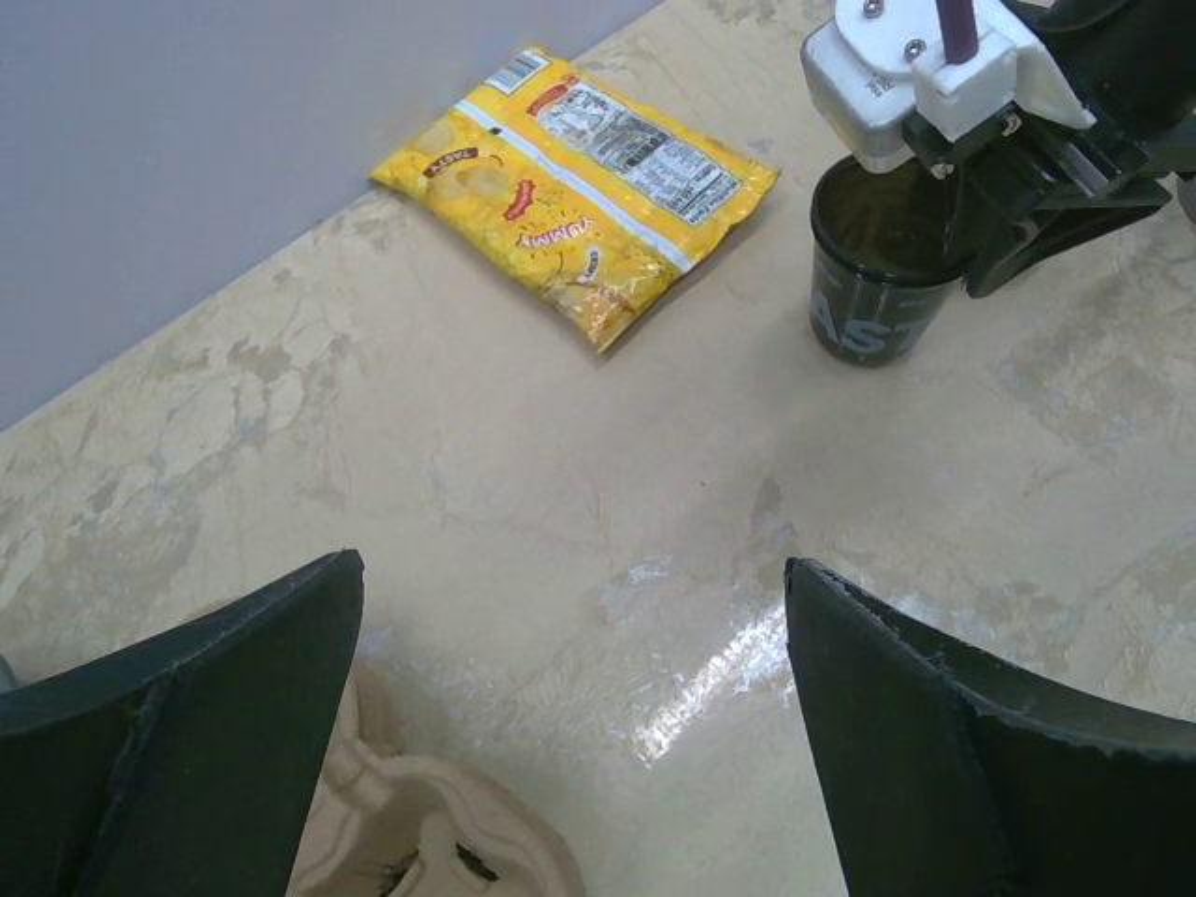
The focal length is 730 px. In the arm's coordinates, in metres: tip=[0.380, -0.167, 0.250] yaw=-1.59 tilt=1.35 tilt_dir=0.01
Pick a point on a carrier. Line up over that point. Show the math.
Carrier: at (421, 832)
Spot straight below the gripper: (652, 738)
Error right in the picture ≈ -0.096 m
Error up in the picture ≈ -0.042 m
Picture right, in the arm's axes = (cos(yaw), sin(yaw)) = (cos(-1.59), sin(-1.59)) = (-0.019, -1.000)
Picture up, in the arm's axes = (-sin(yaw), cos(yaw)) = (1.000, -0.019)
Move = error right · picture right + error up · picture up = -0.096 · (-0.019, -1.000) + (-0.042) · (1.000, -0.019) = (-0.040, 0.097) m
Target = tip + move = (0.380, -0.167) + (-0.040, 0.097) = (0.340, -0.070) m
Length of the move = √((-0.040)² + 0.097²) = 0.105 m
Already lined up (within 0.02 m)? 0.105 ≥ 0.02, so no
